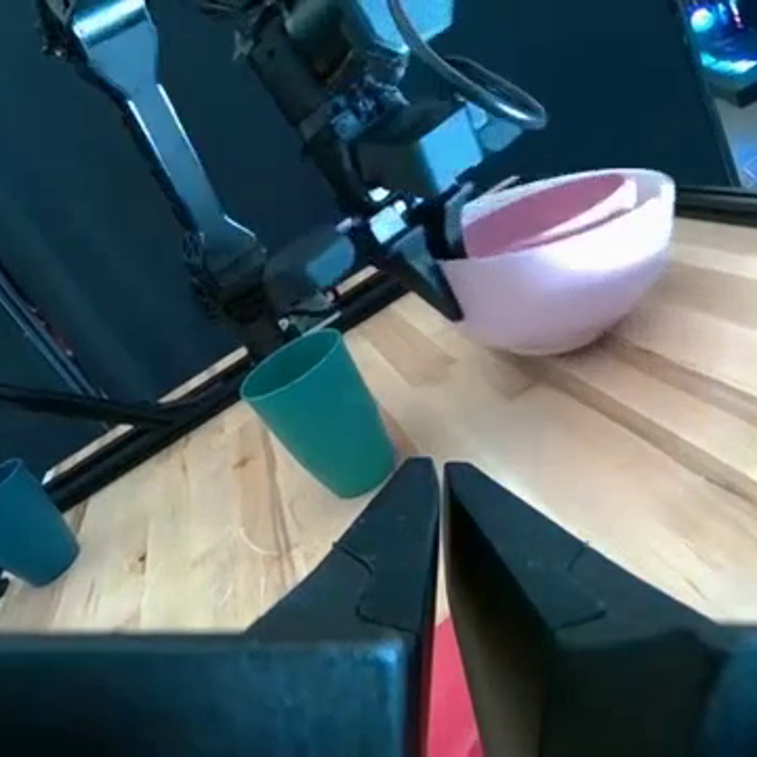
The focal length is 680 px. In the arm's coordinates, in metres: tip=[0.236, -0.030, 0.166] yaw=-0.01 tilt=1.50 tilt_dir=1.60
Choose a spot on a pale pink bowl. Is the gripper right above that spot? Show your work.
Pale pink bowl: at (558, 251)
Going straight down, the gripper lands: below the picture
Gap right in the picture: about 0.068 m
Gap up in the picture: about 0.326 m
Picture right, in the arm's axes = (cos(yaw), sin(yaw)) = (cos(-0.01), sin(-0.01)) = (1.000, -0.010)
Picture up, in the arm's axes = (-sin(yaw), cos(yaw)) = (0.010, 1.000)
Move = gap right * picture right + gap up * picture up = 0.068 * (1.000, -0.010) + 0.326 * (0.010, 1.000) = (0.071, 0.325) m
Goal = tip + move = (0.236, -0.030) + (0.071, 0.325) = (0.307, 0.295) m
Length of the move = sqrt(0.071^2 + 0.325^2) = 0.333 m
Lined up (within 0.02 m)? 0.333 >= 0.02, so no
